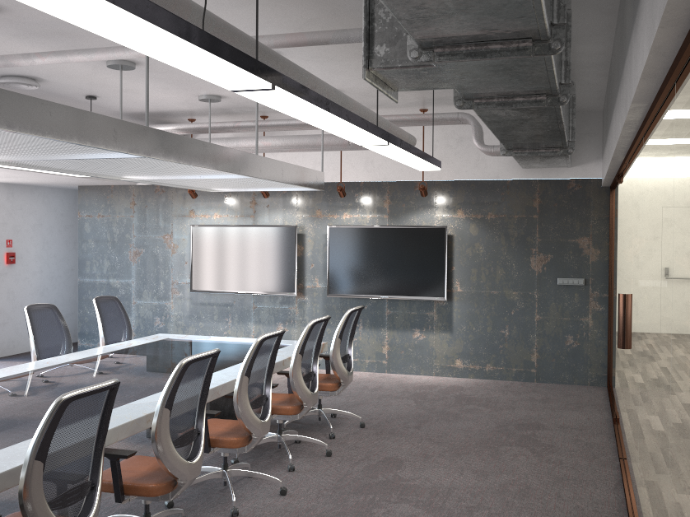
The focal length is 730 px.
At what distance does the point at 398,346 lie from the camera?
31.5 ft

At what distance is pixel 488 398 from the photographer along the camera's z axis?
8.19 m

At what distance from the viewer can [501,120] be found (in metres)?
5.40

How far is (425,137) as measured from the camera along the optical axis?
9422mm

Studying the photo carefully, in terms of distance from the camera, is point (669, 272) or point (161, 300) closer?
point (669, 272)

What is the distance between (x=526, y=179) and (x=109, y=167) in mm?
5303

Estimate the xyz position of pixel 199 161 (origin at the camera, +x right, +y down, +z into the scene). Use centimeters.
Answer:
(-105, -70, 529)

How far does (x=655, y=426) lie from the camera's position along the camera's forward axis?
11.0 ft

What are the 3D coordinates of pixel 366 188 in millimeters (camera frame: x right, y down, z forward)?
(291, -935, 9685)

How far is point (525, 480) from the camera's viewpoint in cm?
540

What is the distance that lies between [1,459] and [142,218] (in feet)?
25.0

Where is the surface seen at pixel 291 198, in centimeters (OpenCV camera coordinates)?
(-73, -82, 1003)

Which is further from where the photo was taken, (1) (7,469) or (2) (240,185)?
(2) (240,185)

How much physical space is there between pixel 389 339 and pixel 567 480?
14.5 feet

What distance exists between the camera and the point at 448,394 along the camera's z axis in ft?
27.4

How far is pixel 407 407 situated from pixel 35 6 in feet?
20.5

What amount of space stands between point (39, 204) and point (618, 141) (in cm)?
947

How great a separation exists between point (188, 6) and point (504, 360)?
684cm

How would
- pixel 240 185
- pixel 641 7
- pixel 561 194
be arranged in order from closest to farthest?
1. pixel 641 7
2. pixel 240 185
3. pixel 561 194

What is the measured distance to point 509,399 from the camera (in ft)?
26.6

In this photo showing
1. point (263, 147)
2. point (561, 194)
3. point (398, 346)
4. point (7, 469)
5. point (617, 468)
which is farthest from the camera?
point (398, 346)

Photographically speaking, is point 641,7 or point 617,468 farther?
point 617,468

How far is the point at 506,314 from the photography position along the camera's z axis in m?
9.15
